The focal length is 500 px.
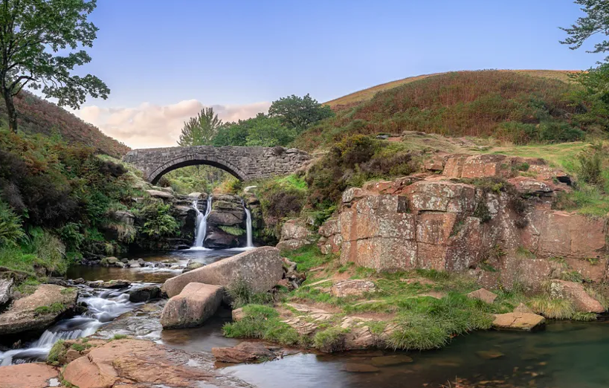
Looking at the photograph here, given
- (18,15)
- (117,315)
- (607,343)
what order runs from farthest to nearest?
(18,15)
(117,315)
(607,343)

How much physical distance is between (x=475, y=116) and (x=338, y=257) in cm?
1796

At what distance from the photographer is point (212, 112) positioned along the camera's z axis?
4924 centimetres

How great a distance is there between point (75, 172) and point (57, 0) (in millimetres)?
8089

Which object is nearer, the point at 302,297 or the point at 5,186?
the point at 302,297

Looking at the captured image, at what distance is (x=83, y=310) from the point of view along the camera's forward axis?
11.4m

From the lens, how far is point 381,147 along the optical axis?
1565 cm

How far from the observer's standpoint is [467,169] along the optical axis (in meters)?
13.5

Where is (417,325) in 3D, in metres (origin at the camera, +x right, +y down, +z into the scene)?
(2.18, 2.52, 9.40)

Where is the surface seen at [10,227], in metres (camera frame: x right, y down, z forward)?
(-7.60, 0.90, 14.07)

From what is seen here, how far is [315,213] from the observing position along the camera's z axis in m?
15.3

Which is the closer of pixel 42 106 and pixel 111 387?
pixel 111 387

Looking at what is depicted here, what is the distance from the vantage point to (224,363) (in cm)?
861

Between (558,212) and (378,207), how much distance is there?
444cm

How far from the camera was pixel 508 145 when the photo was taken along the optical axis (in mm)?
16989

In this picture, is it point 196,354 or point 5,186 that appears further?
point 5,186

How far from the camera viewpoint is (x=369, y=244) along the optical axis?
41.4 ft

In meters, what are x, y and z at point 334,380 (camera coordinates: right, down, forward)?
(0.48, 2.90, 7.65)

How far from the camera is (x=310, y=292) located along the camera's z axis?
11.9m

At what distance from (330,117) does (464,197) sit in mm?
29181

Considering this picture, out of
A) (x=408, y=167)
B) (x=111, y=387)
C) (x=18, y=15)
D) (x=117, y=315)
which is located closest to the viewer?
(x=111, y=387)

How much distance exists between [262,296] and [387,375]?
480 cm

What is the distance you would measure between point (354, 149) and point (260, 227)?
9453 millimetres
